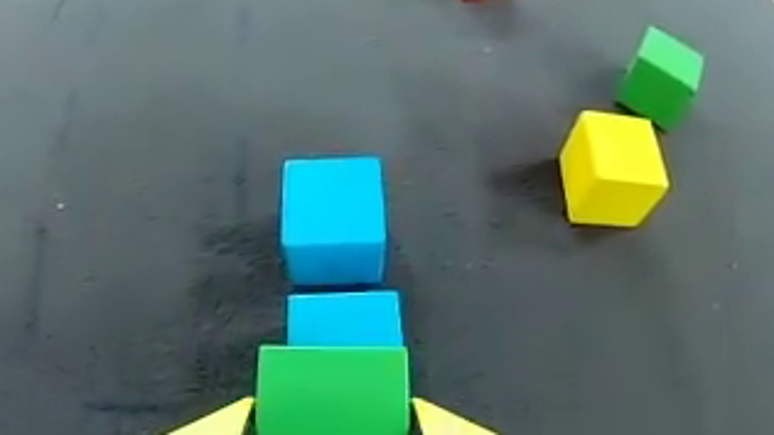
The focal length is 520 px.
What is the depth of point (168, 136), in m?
0.208
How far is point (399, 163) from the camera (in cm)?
19.6
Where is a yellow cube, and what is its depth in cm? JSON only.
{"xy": [610, 160], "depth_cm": 15.8}
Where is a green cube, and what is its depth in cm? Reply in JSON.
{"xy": [332, 414], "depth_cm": 9.7}
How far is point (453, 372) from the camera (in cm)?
15.6
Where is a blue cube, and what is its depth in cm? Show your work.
Location: (332, 197)
Endpoints: (281, 221), (384, 221)
Span in pixels = 384 - 281 = 103 px
True span ~ 3.0 cm
Depth = focal length * true span / span in pixels = 520 * 3.0 / 103 = 15.1 cm
